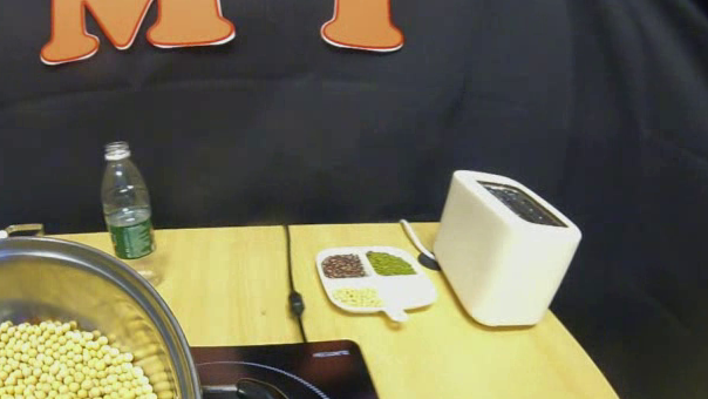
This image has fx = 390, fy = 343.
Which is nearer to us in this shot, the white box appliance @ (508, 248) or the black induction cooktop @ (317, 371)? Tell me briefly.
The black induction cooktop is in front.
Range to the spot at (545, 360) (meters)? No need to be exact. Tell me briefly.
I'd say 0.44 m.
Compute the depth of the spot at (481, 332) in camera coordinates. Report lengths in meters. No need to be exact. Tell me briefly.
0.48 m.
